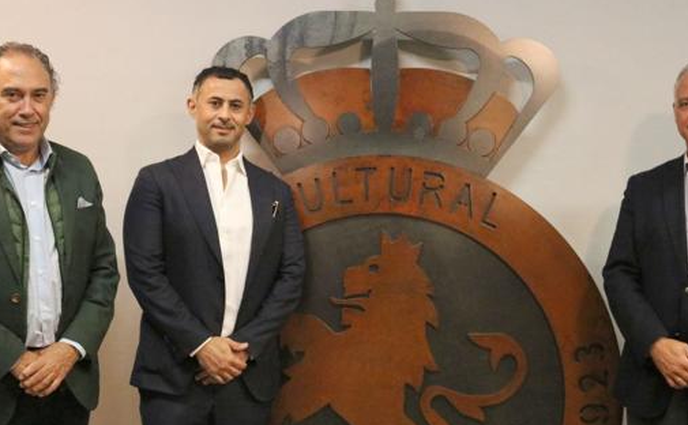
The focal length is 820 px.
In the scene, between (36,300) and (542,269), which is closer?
(36,300)

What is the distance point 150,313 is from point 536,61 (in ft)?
4.73

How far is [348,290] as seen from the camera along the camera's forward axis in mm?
2620

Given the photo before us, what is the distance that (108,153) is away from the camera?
2760 mm

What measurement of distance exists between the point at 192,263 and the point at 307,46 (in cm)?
85

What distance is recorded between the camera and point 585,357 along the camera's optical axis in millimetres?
2623

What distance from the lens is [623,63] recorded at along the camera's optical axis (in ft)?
9.02

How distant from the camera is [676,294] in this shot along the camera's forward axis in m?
2.18

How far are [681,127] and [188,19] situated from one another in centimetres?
158

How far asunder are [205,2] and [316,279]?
3.29 ft

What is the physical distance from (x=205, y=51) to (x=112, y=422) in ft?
4.29

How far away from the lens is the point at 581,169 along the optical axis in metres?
2.77

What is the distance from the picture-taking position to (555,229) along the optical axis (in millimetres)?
2651

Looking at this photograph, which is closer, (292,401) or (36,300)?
(36,300)

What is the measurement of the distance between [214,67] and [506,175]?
1050mm

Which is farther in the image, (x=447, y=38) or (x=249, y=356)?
(x=447, y=38)

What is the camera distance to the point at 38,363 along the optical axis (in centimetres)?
193

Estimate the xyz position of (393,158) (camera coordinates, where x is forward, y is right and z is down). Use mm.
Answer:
(2630, 158, -173)

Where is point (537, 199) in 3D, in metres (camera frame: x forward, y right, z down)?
(2.78, 0.66, -0.04)

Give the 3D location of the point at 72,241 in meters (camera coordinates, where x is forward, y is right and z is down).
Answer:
(2.04, -0.68, 0.07)

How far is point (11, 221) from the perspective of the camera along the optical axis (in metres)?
1.97
